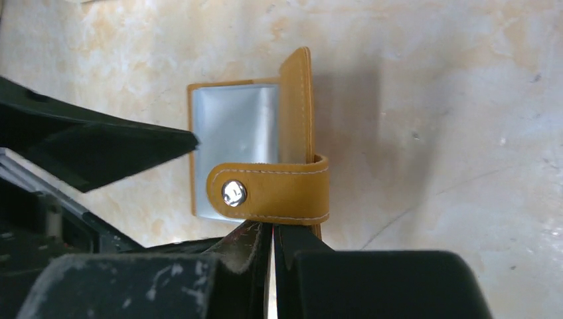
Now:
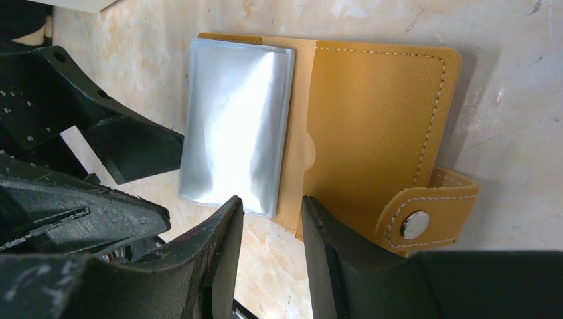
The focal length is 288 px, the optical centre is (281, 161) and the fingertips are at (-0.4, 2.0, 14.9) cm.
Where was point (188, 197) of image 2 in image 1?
[207, 216]
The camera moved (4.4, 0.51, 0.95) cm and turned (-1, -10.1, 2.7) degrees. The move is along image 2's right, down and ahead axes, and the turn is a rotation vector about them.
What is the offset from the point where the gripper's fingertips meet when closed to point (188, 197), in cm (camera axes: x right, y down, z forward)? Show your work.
Match in image 1: (207, 216)
Lens distortion: small
Corrected for the turn = (207, 216) rotated by (1, 10.1, -2.7) degrees = (262, 211)
Disparity in x = 262 - 188 = 74 px
Pixels from centre = 262 - 281 = -19 px
Depth = (focal length * move right - pixels from centre * move ahead) / disparity = (288 * 4.4 - (-19) * 0.95) / 74 = (1267.2 - (-18.05)) / 74 = 1285.25 / 74 = 17.4 cm
Right of the camera = (x - centre x) * depth / focal length = (188 - 281) * 17.4 / 288 = -5.6 cm
Down from the camera = (y - centre y) * depth / focal length = (197 - 161) * 17.4 / 288 = 2.2 cm
Offset = (right, down, depth) - fingertips = (-5.6, 2.2, 17.4) - (-0.4, 2.0, 14.9) = (-5.2, 0.2, 2.5) cm
Between the fingers? no
